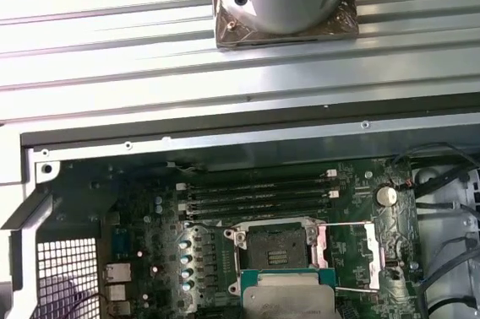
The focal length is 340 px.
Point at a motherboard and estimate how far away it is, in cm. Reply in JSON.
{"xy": [188, 229], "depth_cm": 33.8}
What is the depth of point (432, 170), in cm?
35.3
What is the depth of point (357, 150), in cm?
30.4
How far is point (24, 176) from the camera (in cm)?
19.7
